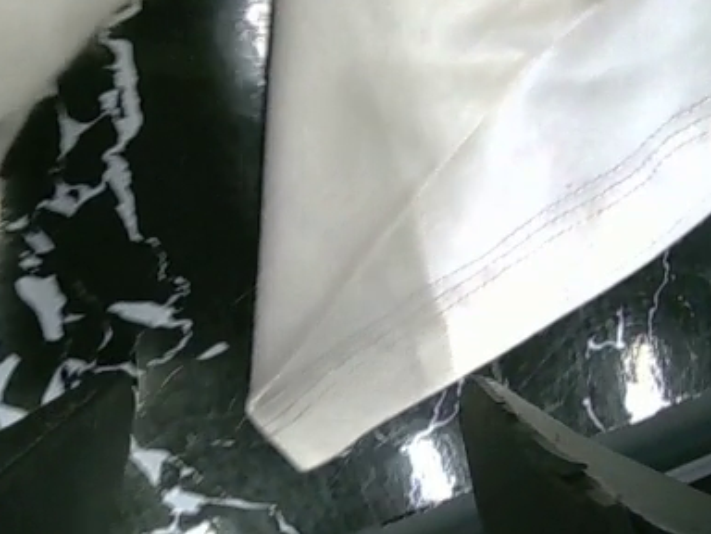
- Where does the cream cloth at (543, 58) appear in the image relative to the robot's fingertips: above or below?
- In the image, the cream cloth at (543, 58) is above the robot's fingertips.
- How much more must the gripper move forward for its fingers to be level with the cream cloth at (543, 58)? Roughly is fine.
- About 5 cm along the axis.
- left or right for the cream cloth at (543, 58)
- Right, judging by the image.
